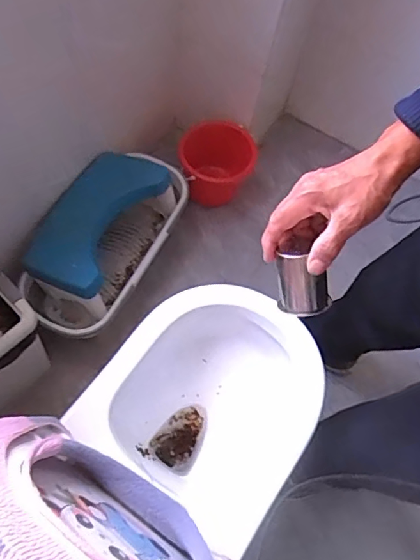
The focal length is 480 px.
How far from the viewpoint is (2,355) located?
881 mm

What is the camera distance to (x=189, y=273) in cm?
135.4

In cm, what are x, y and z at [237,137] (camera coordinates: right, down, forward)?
(7.2, -40.6, 143.3)

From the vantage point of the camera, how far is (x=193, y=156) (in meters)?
1.402

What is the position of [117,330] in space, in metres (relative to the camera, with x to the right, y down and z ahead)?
(-0.252, 0.140, 1.272)

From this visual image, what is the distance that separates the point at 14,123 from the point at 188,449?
867 millimetres

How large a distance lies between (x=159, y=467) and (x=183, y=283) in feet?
1.804

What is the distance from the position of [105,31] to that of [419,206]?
0.882 m

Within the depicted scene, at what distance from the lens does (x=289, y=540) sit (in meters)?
1.113

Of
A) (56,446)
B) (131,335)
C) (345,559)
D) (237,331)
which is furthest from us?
(345,559)

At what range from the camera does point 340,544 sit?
1136 millimetres

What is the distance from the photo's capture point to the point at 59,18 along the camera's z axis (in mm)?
1042

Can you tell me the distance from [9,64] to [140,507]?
0.922 m

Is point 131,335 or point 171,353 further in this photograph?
point 171,353

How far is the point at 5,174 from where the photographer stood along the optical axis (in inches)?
48.95

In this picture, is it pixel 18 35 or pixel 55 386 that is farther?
pixel 55 386

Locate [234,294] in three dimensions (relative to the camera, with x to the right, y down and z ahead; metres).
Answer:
(0.042, 0.031, 0.914)

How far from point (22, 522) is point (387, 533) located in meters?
1.080

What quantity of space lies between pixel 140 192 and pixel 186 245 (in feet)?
0.853

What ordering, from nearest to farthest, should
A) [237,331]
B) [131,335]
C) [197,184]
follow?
[131,335]
[237,331]
[197,184]

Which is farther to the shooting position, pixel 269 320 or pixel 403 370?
pixel 403 370

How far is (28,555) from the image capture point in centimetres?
31.3

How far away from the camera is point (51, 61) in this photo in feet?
3.634
